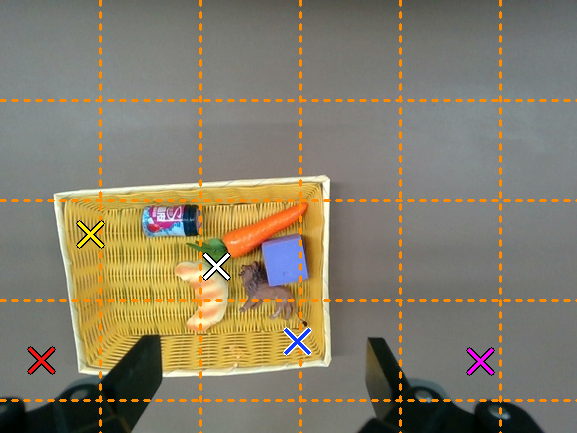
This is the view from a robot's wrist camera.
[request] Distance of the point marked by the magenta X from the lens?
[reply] 608 mm.
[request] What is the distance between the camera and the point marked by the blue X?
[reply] 563 mm.
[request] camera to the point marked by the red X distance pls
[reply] 585 mm.
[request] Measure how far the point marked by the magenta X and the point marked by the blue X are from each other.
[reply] 332 mm.
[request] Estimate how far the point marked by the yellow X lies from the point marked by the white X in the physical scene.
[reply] 200 mm.
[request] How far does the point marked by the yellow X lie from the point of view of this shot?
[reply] 535 mm.
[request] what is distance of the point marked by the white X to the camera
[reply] 551 mm.
